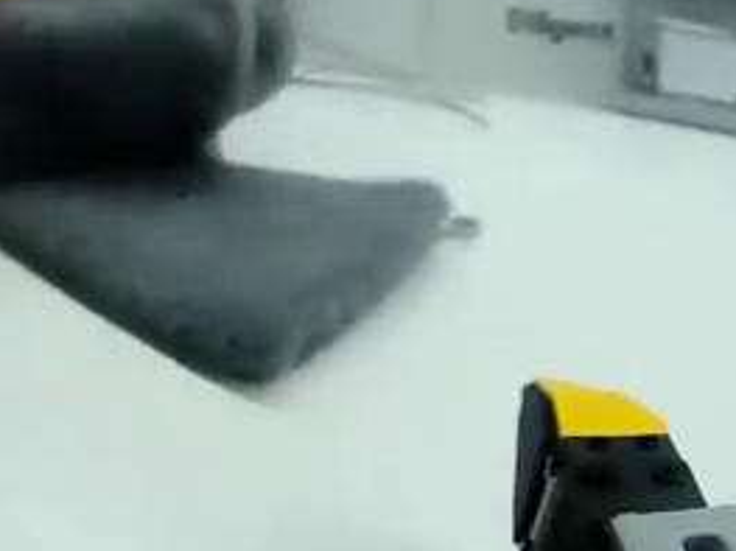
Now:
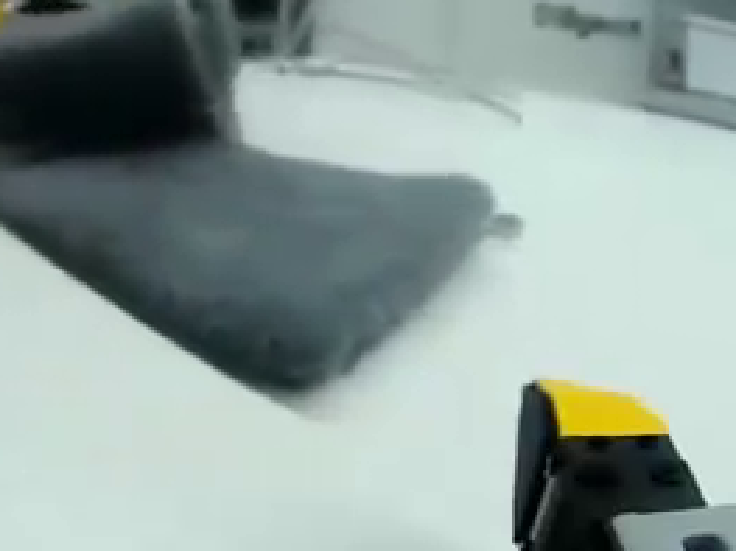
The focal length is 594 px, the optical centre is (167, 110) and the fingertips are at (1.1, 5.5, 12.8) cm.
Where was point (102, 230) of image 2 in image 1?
[74, 235]
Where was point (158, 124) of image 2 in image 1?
[135, 125]
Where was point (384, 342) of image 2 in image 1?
[337, 339]
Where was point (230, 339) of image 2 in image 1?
[193, 337]
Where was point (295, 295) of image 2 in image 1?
[250, 293]
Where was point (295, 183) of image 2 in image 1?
[256, 188]
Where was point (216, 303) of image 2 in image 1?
[179, 302]
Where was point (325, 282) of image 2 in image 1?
[280, 281]
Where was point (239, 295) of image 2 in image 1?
[199, 294]
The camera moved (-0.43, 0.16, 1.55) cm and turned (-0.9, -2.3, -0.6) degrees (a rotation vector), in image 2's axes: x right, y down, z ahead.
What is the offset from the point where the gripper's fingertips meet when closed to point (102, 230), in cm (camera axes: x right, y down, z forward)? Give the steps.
In image 1: (74, 235)
Lens distortion: small
Corrected for the turn = (74, 235) rotated by (0.9, 2.3, 0.6) degrees = (97, 224)
Disparity in y = 224 - 230 = -6 px, too small to triangulate
Depth by eye ≈ 25.5 cm
Right of the camera = (x - centre x) * depth / focal length = (102 - 167) * 25.5 / 594 = -2.8 cm
Down from the camera = (y - centre y) * depth / focal length = (230 - 110) * 25.5 / 594 = 5.2 cm
Offset = (right, down, depth) - fingertips = (-2.8, 5.2, 25.5) - (1.1, 5.5, 12.8) = (-3.9, -0.3, 12.7) cm
If I closed now, would that point be between the fingertips? no
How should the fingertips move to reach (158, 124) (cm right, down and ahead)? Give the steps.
In image 1: (135, 125)
Lens distortion: small
Corrected for the turn = (135, 125) rotated by (0.9, 2.3, 0.6) degrees = (159, 115)
Disparity in y = 115 - 124 = -9 px, too small to triangulate
Depth by eye ≈ 36.5 cm
Right of the camera = (x - centre x) * depth / focal length = (158 - 167) * 36.5 / 594 = -0.6 cm
Down from the camera = (y - centre y) * depth / focal length = (124 - 110) * 36.5 / 594 = 0.9 cm
Offset = (right, down, depth) - fingertips = (-0.6, 0.9, 36.5) - (1.1, 5.5, 12.8) = (-1.7, -4.6, 23.7) cm
If I closed now, would that point be between the fingertips? no
